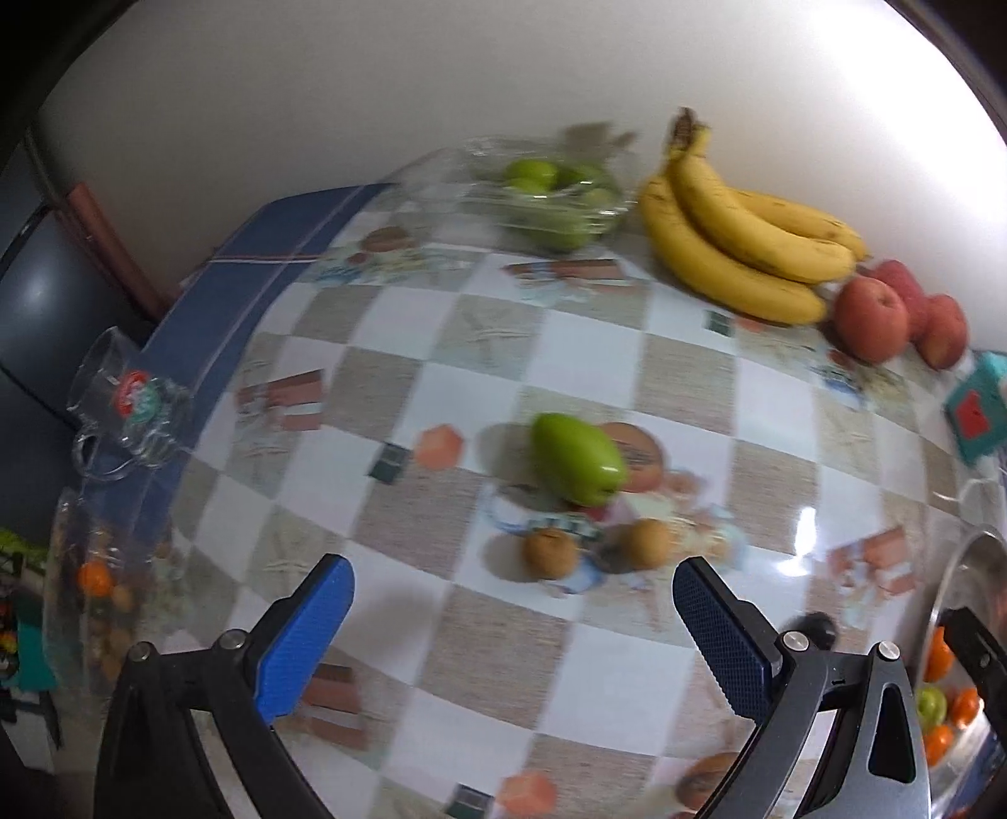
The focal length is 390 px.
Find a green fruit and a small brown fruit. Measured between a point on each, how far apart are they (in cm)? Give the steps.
Green fruit: pixel (578, 462), depth ≈ 17.8 cm
Small brown fruit: pixel (551, 555), depth ≈ 17.1 cm
Difference in the image plane ≈ 4.5 cm
Depth difference = 17.8 − 17.1 = 0.7 cm
Total distance = √(difference in the image plane² + depth difference²) = √(4.5² + 0.7²) = 4.6 cm
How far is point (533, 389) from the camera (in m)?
0.232
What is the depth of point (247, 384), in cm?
26.4
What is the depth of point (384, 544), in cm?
20.2
